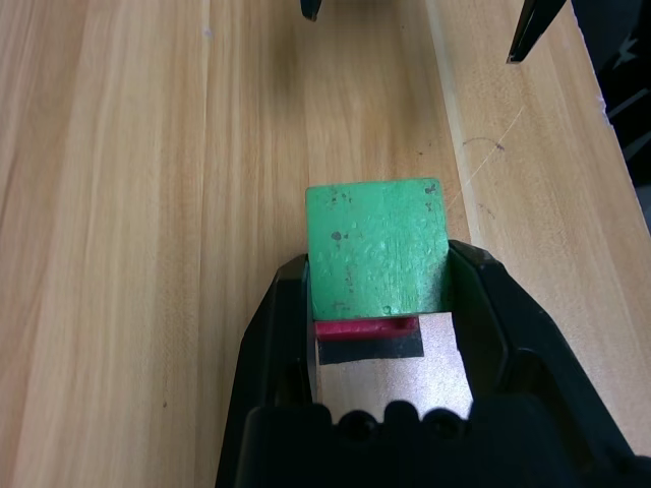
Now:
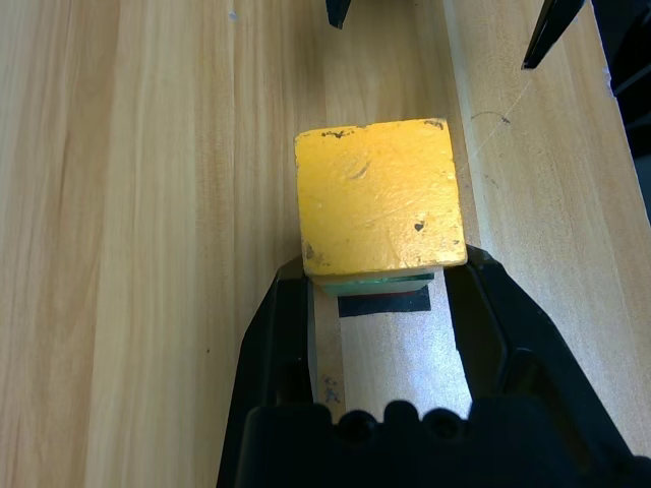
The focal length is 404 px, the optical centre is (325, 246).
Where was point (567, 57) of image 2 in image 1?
[559, 83]
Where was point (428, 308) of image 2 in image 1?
[421, 354]
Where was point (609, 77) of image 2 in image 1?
[604, 105]
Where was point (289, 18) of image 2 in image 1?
[268, 37]
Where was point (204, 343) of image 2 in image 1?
[161, 395]
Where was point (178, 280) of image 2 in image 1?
[133, 320]
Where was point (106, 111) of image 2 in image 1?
[61, 129]
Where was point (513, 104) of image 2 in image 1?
[506, 130]
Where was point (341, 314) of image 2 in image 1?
[321, 362]
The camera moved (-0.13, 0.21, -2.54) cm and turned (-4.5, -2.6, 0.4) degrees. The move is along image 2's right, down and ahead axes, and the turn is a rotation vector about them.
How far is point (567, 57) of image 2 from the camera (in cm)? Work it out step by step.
Same point in image 1: (559, 83)
Lens distortion: small
Without the rotation = (559, 83) rotated by (4.5, 2.6, -0.4) degrees = (592, 38)
Shift in x = 592 - 567 = 25 px
Pixels from centre = 592 - 325 = 267 px
Depth = (focal length * move right - pixels from centre * move ahead) / shift = (404 * (-0.13) - 267 * (-2.54)) / 25 = (-52.52 - (-678.18)) / 25 = 625.66 / 25 = 25.0 cm
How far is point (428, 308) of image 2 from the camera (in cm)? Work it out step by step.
Same point in image 1: (421, 354)
Lens distortion: small
Without the rotation = (421, 354) rotated by (4.5, 2.6, -0.4) degrees = (439, 321)
Shift in y = 321 - 308 = 13 px
Pixels from centre = 321 - 246 = 75 px
Depth = (focal length * move down - pixels from centre * move ahead) / shift = (404 * 0.21 - 75 * (-2.54)) / 13 = (84.84 - (-190.5)) / 13 = 275.34 / 13 = 21.2 cm
